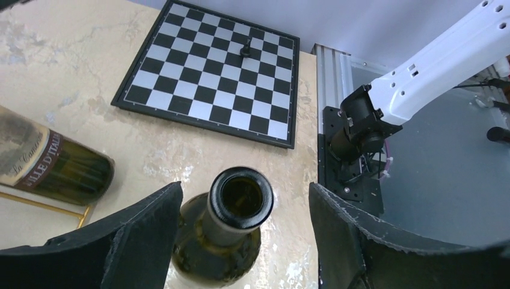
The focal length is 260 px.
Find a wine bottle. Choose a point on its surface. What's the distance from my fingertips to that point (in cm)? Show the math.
Where the fingertips would meet: at (245, 189), depth ≈ 14.8 cm
Wine bottle: at (52, 168), depth ≈ 27.9 cm
Ahead = object depth - fingertip depth = 27.9 - 14.8 = 13.1 cm
Right of the fingertips ≈ -21.8 cm
Down from the fingertips ≈ -0.1 cm
Distance = √(ahead² + right² + down²) = √(13.1² + (-21.8)² + (-0.1)²) = 25.4 cm
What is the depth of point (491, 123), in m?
0.674
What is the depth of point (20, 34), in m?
0.458
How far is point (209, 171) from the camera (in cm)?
42.5
